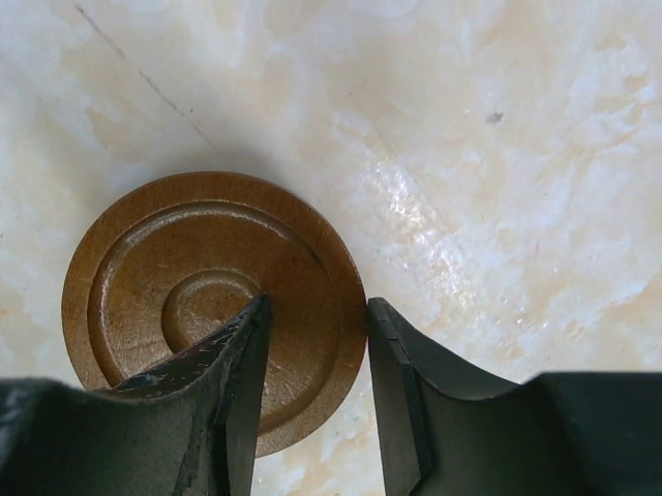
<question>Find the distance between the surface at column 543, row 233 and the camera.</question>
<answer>16.4 cm</answer>
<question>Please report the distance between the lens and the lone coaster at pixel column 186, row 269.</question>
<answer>14.2 cm</answer>
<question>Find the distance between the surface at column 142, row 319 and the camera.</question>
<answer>14.4 cm</answer>
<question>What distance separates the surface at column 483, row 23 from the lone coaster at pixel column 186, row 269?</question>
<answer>14.0 cm</answer>
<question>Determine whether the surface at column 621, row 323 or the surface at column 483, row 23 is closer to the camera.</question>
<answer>the surface at column 483, row 23</answer>
